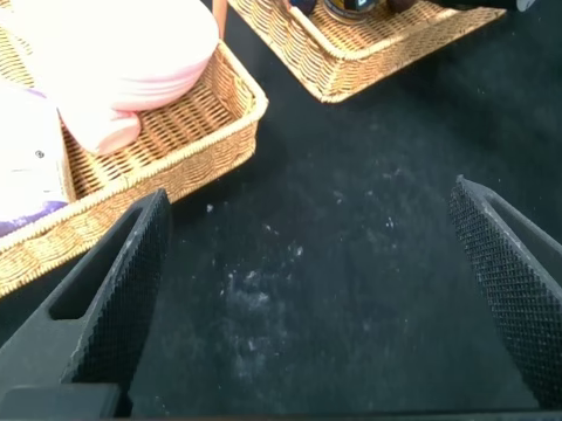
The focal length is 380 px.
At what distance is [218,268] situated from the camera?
12.73 inches

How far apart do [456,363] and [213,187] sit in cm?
26.6

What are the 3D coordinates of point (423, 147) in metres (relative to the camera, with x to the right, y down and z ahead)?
(0.161, -0.071, 0.428)

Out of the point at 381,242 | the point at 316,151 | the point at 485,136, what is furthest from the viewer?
the point at 485,136

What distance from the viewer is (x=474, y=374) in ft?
1.064

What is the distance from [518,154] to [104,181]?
45.6 centimetres

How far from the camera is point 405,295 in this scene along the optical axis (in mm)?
346

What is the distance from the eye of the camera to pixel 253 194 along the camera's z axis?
0.362 m

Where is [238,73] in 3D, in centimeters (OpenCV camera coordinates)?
(-3.8, -12.2, 33.4)

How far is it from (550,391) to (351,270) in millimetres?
268

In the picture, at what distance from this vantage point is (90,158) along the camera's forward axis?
1.101 feet

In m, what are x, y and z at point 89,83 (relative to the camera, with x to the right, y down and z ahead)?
(-0.139, -0.092, 0.272)

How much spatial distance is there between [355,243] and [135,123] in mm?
228

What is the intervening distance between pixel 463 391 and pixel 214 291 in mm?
224

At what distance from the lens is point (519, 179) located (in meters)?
0.433

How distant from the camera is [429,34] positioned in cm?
44.5

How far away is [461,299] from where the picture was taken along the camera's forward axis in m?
0.354

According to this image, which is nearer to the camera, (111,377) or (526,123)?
(111,377)

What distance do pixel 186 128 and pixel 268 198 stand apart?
108mm

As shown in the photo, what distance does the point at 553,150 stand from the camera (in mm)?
464

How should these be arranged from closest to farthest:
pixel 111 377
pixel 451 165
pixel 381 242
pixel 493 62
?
pixel 111 377 → pixel 381 242 → pixel 451 165 → pixel 493 62

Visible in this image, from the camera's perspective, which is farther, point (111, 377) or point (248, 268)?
point (248, 268)

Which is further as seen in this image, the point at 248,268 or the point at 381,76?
the point at 381,76
